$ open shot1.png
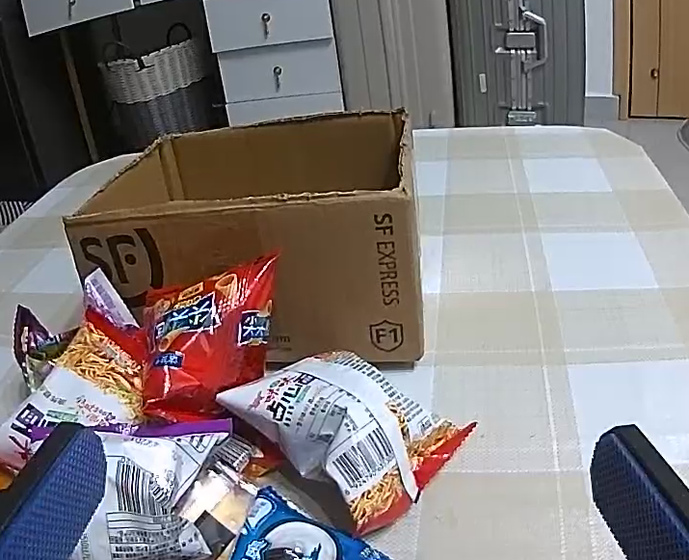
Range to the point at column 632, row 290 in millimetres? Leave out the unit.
402

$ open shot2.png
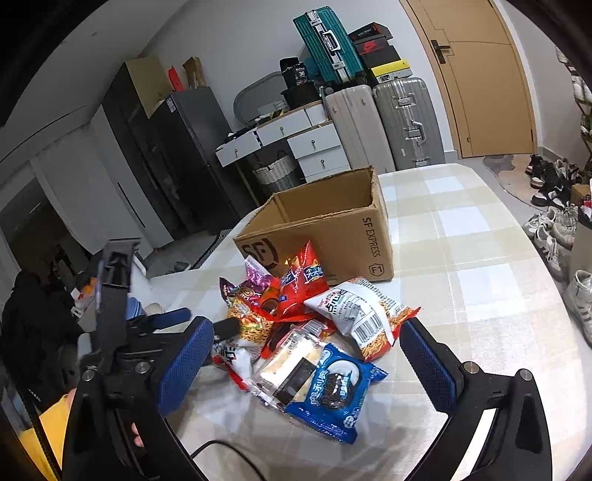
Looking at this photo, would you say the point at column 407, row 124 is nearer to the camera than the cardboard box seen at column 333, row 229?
No

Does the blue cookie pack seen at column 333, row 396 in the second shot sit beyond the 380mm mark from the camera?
No

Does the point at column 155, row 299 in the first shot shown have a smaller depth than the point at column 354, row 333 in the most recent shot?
No

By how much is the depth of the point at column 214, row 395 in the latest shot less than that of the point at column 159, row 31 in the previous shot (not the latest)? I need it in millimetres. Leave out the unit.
1614

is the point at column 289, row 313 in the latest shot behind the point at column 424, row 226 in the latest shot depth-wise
No

